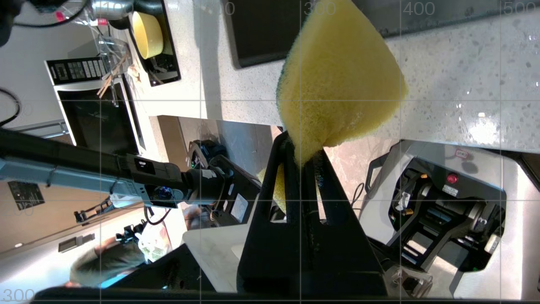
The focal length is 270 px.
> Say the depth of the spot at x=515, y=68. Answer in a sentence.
The spot at x=515, y=68 is at a depth of 7.7 inches.
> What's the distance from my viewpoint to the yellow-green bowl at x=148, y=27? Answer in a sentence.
The scene depth at the yellow-green bowl at x=148, y=27 is 28.8 inches.
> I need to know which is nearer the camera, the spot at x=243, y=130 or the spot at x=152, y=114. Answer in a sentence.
Between the spot at x=243, y=130 and the spot at x=152, y=114, the one closer to the camera is the spot at x=152, y=114.
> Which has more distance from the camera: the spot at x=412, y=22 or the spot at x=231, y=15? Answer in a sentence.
When the spot at x=231, y=15 and the spot at x=412, y=22 are compared by camera distance, the farther is the spot at x=231, y=15.
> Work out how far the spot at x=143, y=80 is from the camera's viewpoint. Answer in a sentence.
The z-distance from the camera to the spot at x=143, y=80 is 40.9 inches.
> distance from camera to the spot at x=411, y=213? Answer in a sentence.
The spot at x=411, y=213 appears at a camera distance of 39.3 inches.
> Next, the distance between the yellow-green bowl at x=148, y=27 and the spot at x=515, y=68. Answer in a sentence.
The straight-line distance between the yellow-green bowl at x=148, y=27 and the spot at x=515, y=68 is 31.3 inches.
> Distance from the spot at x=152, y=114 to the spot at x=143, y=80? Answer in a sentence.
The estimated distance from the spot at x=152, y=114 to the spot at x=143, y=80 is 5.2 inches.
